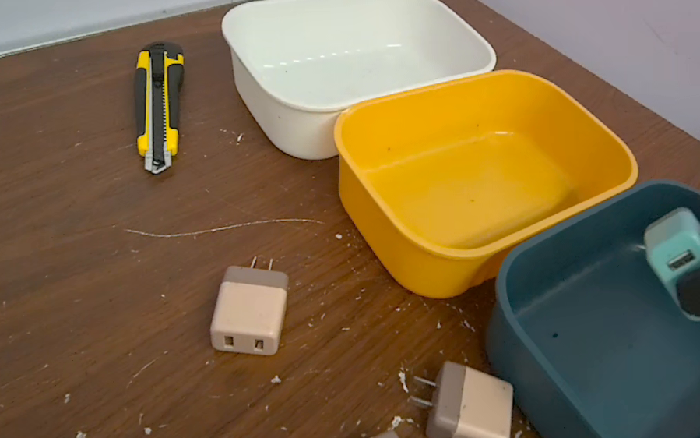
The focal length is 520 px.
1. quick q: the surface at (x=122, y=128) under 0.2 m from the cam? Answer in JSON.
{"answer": false}
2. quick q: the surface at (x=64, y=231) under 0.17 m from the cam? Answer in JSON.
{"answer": false}
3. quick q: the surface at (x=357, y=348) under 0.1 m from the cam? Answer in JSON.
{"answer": false}
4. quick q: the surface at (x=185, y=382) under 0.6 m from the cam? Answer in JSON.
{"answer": true}
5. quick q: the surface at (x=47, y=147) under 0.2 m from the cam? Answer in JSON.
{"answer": false}
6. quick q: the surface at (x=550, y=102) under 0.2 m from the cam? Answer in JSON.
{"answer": false}
